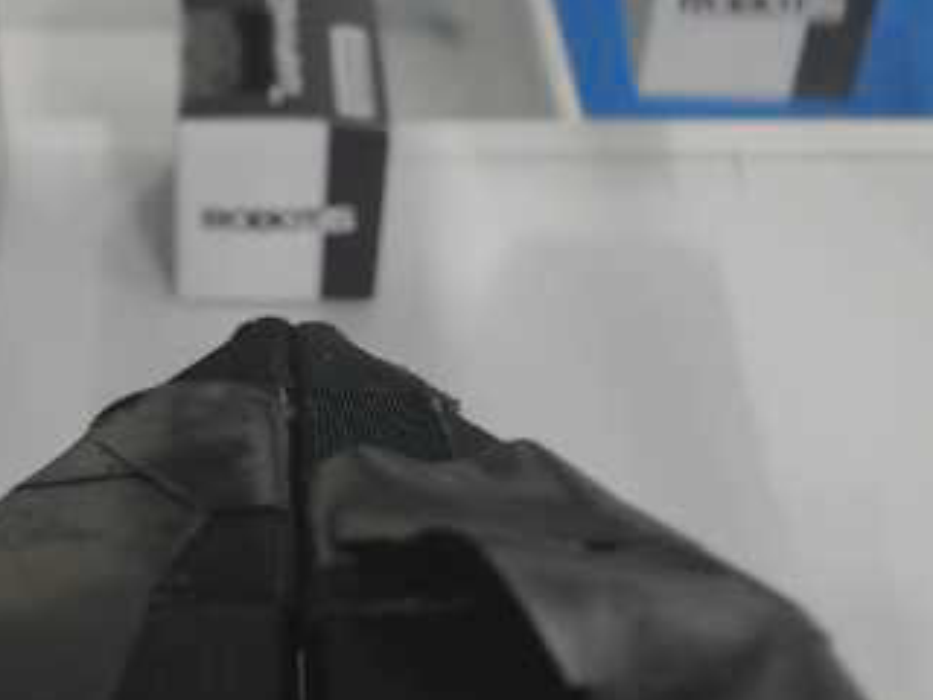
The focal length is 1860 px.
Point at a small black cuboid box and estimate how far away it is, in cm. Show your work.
Pixel: (284, 115)
Edges: (179, 141), (386, 141)
Size in the image = 386 - 179 = 207 px
True size ≈ 4.7 cm
Depth = focal length · true size / size in the image = 1860 · 4.7 / 207 = 42.2 cm
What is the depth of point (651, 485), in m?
0.414
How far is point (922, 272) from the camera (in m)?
0.472
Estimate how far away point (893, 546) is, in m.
0.404
